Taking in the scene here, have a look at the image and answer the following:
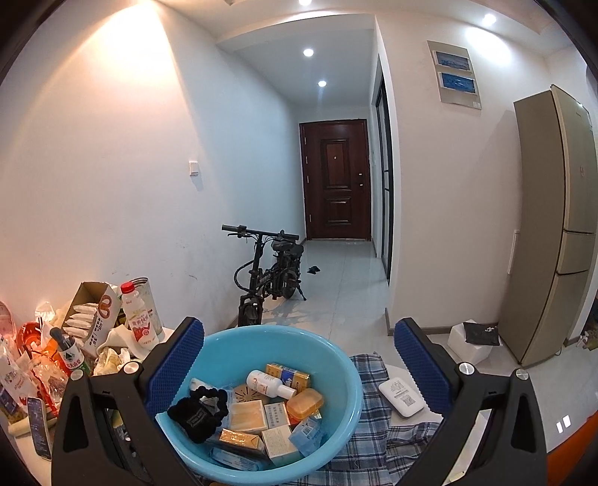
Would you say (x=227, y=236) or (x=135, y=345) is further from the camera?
(x=227, y=236)

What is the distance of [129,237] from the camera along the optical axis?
33.62 inches

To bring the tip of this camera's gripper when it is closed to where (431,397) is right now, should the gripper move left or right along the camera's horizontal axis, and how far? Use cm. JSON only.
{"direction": "right", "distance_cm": 5.2}

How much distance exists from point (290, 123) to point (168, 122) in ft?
8.592

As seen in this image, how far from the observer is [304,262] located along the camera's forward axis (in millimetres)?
3188

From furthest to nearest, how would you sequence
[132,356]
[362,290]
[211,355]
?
[362,290] → [132,356] → [211,355]

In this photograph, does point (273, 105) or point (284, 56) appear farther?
point (273, 105)

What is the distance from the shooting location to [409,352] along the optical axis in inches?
3.56

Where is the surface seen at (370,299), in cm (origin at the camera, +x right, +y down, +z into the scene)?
(68.9, 46.0, 211.9)

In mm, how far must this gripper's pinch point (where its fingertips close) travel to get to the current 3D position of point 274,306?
2048

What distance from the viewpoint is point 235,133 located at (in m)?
1.712

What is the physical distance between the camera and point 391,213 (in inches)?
93.43

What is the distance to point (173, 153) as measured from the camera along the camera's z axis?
1.077 meters

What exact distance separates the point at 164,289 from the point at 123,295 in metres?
0.716

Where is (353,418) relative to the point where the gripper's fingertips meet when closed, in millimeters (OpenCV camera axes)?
(63, 159, 83)

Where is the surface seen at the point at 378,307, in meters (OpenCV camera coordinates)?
(0.727, 0.507, 1.974)

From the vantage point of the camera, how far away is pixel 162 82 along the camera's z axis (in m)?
0.841

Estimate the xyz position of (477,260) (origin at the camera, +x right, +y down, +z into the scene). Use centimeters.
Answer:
(120.1, 5.6, 120.2)

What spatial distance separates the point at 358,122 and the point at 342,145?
508mm

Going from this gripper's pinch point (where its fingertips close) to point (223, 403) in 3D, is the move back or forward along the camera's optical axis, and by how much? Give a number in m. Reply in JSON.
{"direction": "forward", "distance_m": 0.127}

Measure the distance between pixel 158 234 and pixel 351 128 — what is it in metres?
3.519

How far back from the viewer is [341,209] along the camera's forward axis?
392.0 centimetres

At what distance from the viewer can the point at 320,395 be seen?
327 mm

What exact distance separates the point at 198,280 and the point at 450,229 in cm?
164.5

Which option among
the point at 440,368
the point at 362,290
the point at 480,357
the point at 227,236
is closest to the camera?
the point at 440,368

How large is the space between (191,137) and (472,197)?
181.5 centimetres

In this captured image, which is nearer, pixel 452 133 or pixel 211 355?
pixel 211 355
